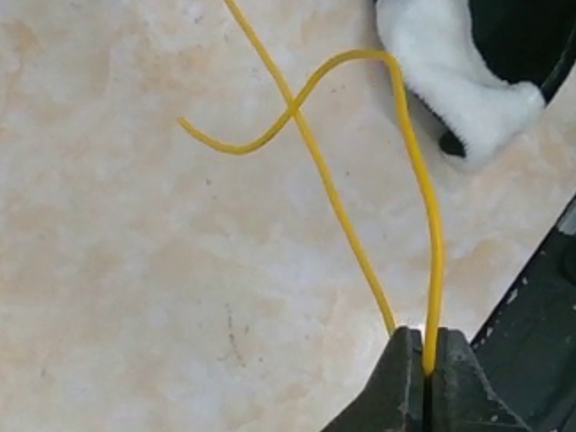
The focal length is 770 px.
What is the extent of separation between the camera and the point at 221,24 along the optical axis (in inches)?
17.17

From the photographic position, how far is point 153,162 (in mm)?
408

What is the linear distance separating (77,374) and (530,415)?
0.724ft

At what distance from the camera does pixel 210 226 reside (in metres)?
0.40

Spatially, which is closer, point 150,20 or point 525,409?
point 525,409

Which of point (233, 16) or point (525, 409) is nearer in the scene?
point (525, 409)

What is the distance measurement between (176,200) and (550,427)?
0.732 ft

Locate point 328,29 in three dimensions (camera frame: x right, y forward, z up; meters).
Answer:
(0.024, 0.442, 0.105)

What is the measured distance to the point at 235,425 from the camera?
0.37 metres

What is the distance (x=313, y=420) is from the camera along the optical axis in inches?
14.68

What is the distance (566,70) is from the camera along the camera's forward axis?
1.330 feet

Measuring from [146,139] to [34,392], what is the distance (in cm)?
13.3

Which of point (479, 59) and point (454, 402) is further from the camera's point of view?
point (479, 59)

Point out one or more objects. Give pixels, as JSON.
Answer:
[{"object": "cable", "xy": [432, 203]}]

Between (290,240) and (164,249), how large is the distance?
0.06 metres

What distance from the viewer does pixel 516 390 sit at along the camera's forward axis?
14.98 inches

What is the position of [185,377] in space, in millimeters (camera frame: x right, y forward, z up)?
(-47, 376, -77)

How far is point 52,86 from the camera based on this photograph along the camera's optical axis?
0.42 meters
